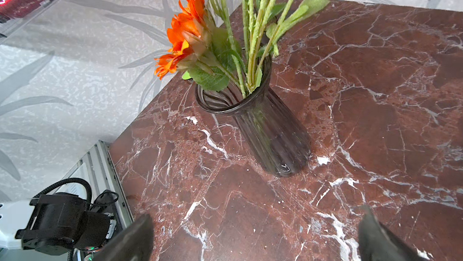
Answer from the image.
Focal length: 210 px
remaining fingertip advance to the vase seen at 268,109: 0.16 m
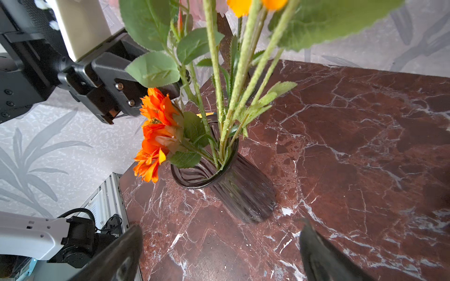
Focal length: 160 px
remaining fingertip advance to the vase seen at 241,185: 0.12 m
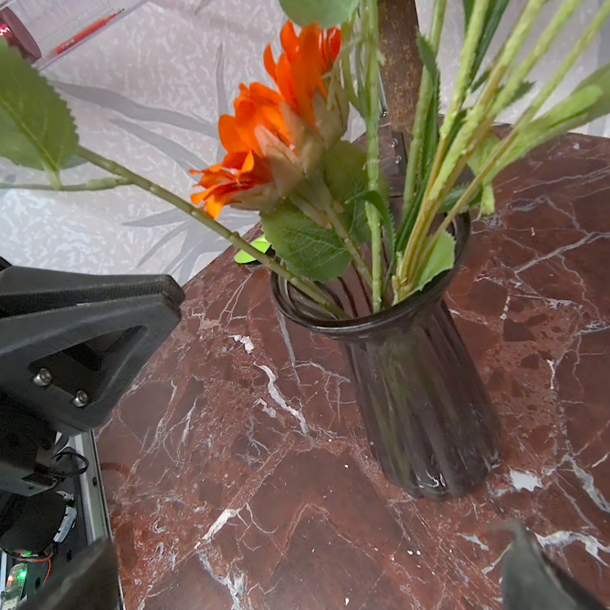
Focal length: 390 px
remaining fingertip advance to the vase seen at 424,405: 0.12 m
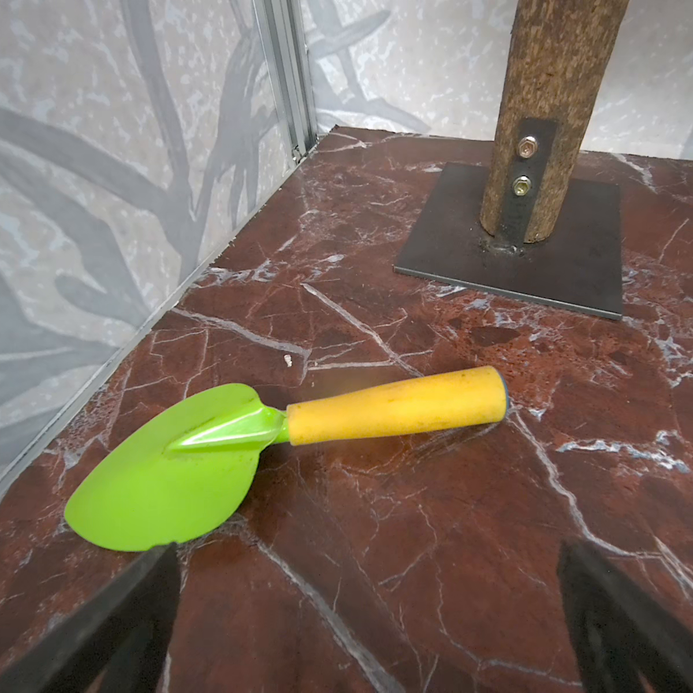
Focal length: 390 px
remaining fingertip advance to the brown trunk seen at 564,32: 0.17 m
